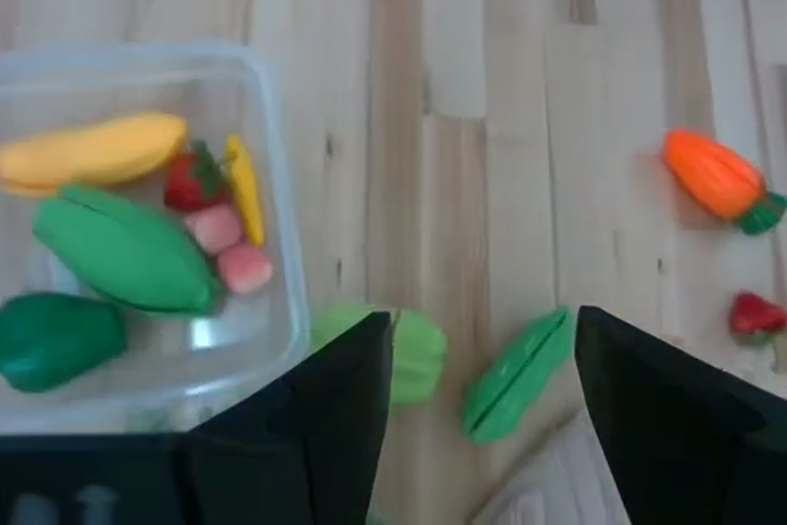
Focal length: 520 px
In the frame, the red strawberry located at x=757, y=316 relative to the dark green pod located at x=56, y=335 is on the right.
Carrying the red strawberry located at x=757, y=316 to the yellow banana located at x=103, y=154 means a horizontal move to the left in the frame.
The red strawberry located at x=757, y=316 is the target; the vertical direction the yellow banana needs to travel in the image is down.
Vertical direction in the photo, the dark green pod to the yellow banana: up.
